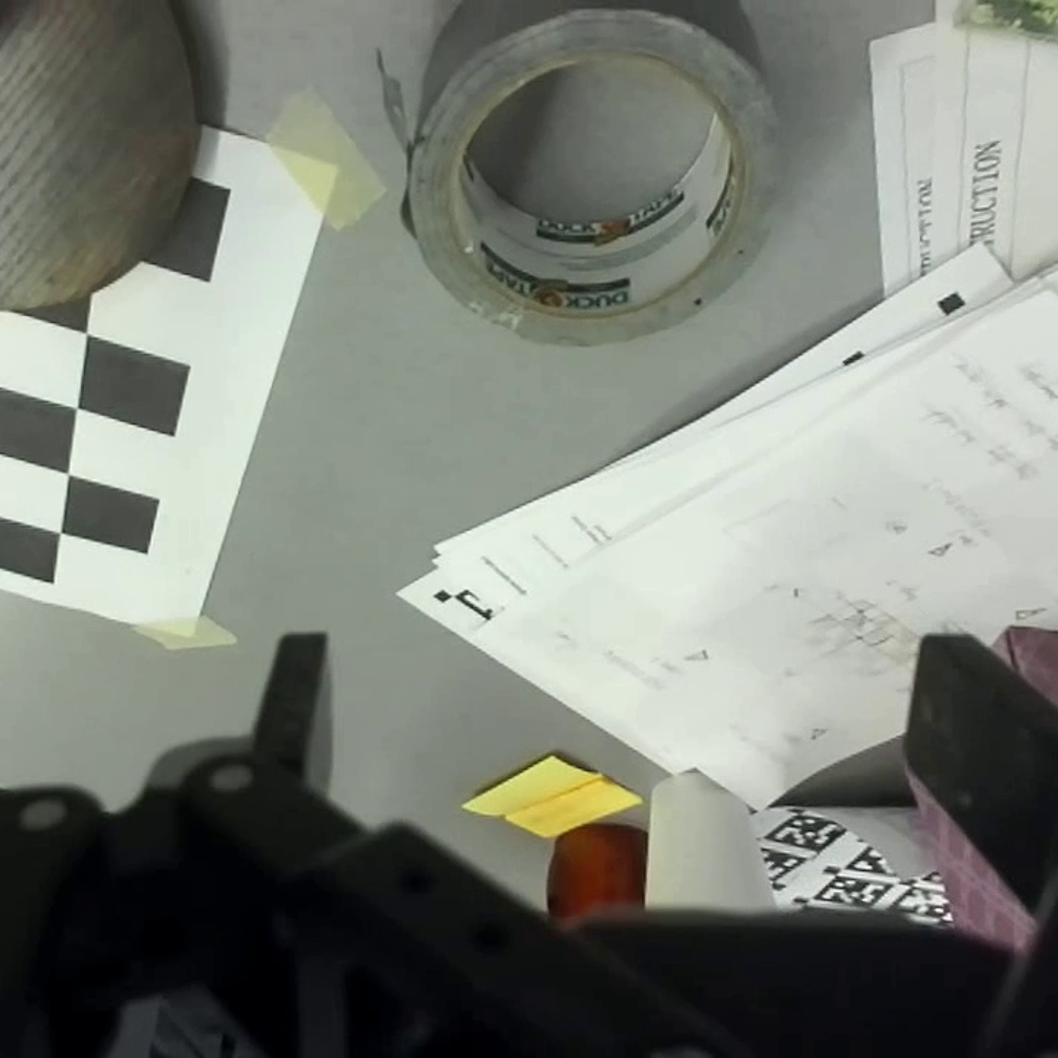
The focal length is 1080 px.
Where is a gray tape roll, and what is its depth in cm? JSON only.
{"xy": [582, 284], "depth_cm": 33.3}
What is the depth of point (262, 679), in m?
0.567
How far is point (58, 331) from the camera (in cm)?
40.7
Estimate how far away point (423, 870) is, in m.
0.093
